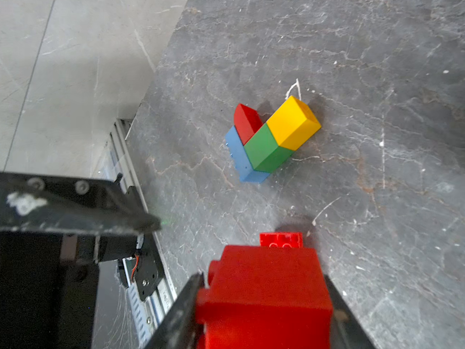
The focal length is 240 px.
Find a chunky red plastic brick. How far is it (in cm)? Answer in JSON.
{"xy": [264, 279], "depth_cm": 8.7}
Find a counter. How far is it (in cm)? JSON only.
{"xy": [417, 156], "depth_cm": 19.1}
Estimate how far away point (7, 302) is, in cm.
11.9
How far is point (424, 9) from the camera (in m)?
0.204
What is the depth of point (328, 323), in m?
0.077
